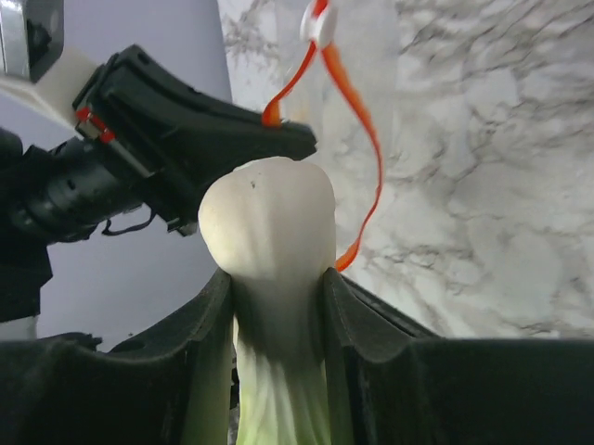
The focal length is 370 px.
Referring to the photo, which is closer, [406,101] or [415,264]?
[406,101]

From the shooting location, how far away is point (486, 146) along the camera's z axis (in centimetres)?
29.7

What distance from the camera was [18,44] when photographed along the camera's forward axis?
159 mm

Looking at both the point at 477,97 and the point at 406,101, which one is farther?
the point at 406,101

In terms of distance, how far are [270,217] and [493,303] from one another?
29.1 centimetres

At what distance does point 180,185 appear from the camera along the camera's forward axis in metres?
0.222

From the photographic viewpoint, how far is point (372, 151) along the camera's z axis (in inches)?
16.38

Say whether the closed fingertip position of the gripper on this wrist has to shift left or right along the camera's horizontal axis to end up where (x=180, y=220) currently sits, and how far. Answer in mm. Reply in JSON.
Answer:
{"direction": "left", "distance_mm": 69}

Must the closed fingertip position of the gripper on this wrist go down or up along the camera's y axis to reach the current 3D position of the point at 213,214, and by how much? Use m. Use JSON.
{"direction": "up", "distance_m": 0.023}

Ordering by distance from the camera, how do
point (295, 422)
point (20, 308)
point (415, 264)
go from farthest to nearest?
point (415, 264)
point (20, 308)
point (295, 422)

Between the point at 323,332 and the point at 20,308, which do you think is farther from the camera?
the point at 20,308

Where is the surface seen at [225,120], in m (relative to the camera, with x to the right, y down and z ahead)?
(-0.044, -0.062, 0.216)

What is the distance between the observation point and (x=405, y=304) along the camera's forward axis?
1.454 feet

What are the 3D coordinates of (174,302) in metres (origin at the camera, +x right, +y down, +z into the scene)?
(-0.289, 0.180, 0.837)

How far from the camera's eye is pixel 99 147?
0.190 m

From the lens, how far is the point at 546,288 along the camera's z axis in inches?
11.32

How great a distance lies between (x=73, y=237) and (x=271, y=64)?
1.336 feet

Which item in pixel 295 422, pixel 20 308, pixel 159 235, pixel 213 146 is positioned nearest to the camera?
pixel 295 422

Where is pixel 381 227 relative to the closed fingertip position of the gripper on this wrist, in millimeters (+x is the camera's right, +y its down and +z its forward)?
(105, -16, 289)

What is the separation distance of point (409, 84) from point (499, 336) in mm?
252

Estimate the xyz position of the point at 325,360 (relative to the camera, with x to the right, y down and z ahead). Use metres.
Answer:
(0.009, 0.049, 0.131)

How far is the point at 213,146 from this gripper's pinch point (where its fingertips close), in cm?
10.5

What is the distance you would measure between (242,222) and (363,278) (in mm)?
400

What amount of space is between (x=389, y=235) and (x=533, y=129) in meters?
0.198

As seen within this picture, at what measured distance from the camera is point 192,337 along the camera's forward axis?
0.077m

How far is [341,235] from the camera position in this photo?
1.709ft

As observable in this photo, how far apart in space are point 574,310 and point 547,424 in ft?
1.025
